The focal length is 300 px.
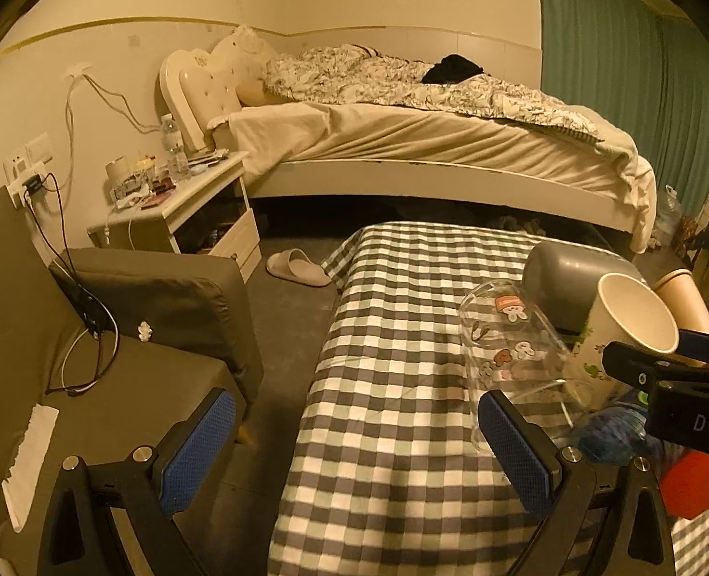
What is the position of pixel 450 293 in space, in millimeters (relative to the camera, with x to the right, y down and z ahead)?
(85, 4, 256)

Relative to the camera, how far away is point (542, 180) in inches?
35.59

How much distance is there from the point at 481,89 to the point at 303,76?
0.848 metres

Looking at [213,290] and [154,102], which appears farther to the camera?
[154,102]

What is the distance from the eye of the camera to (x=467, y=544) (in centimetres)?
10.4

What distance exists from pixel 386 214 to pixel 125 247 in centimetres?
114.7

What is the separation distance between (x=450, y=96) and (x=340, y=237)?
30.22 inches

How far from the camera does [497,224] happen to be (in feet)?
3.985

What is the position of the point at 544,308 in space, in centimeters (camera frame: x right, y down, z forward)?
(14.3, 1.4, 19.1)

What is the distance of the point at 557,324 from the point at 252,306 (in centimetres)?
96.1

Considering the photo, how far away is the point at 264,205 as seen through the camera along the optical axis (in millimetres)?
1379

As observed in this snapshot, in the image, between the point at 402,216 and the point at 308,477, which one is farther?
the point at 402,216

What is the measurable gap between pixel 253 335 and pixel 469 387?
0.456 meters

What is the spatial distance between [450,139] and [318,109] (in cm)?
48.8

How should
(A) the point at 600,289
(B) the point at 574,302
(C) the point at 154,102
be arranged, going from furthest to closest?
(C) the point at 154,102 → (B) the point at 574,302 → (A) the point at 600,289

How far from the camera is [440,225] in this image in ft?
1.140

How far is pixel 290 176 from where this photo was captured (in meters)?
1.059

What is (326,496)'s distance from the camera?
0.133m

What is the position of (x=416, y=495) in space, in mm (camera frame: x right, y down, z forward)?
(34, 113, 130)

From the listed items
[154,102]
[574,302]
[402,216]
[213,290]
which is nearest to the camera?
[574,302]

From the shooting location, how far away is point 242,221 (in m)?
1.025

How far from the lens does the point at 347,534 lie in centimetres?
11.5
